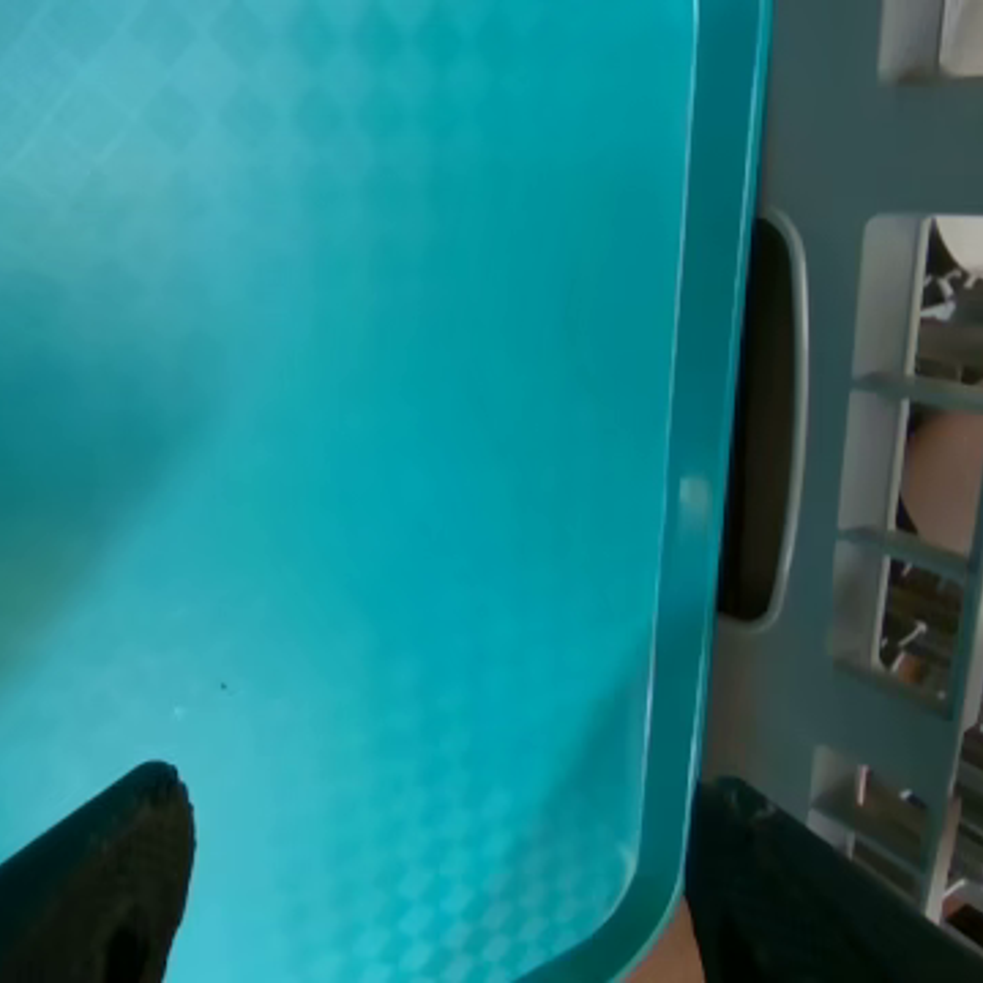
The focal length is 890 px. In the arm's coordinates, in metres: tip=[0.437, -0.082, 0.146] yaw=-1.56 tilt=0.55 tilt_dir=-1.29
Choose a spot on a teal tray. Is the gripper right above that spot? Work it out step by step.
Teal tray: at (151, 367)
Going straight down, the gripper lands at: (125, 465)
Gap right in the image ≈ 0.008 m
Gap up in the image ≈ 0.024 m
Image right, in the arm's axes = (cos(yaw), sin(yaw)) = (cos(-1.56), sin(-1.56)) = (0.011, -1.000)
Image up, in the arm's axes = (-sin(yaw), cos(yaw)) = (1.000, 0.011)
Move = gap right · image right + gap up · image up = 0.008 · (0.011, -1.000) + 0.024 · (1.000, 0.011) = (0.024, -0.008) m
Goal = tip + move = (0.437, -0.082) + (0.024, -0.008) = (0.461, -0.090) m
Length of the move = √(0.024² + (-0.008)²) = 0.025 m
Lined up (within 0.02 m)? 0.025 ≥ 0.02, so no
